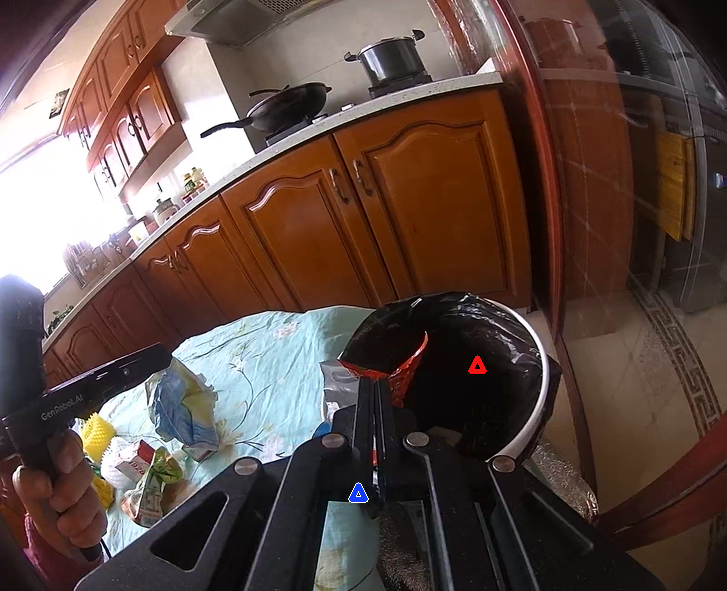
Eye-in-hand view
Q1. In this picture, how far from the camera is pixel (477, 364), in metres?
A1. 0.286

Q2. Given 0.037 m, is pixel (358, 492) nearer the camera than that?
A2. no

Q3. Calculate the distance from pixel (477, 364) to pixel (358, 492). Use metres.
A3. 0.250

